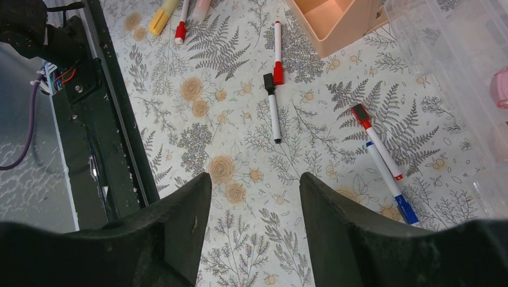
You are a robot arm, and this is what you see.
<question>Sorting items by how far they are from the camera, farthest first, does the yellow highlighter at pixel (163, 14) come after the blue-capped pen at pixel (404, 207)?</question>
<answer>No.</answer>
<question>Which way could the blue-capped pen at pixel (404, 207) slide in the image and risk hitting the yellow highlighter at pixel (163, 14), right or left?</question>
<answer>Left.</answer>
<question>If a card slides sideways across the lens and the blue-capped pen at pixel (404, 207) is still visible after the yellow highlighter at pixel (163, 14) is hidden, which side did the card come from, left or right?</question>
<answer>Left.</answer>
